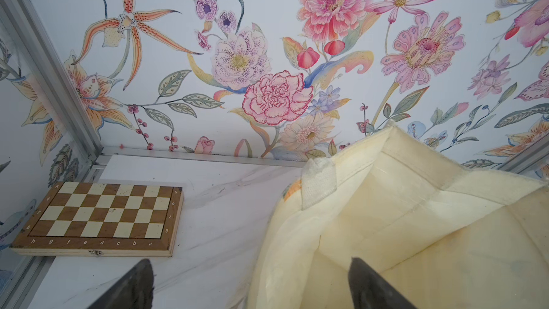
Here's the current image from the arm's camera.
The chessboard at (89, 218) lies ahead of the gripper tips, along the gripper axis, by 8.4 inches.
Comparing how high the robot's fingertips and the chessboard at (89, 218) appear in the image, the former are lower.
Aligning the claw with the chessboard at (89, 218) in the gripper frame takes 11.2 inches left and 6.8 inches down.
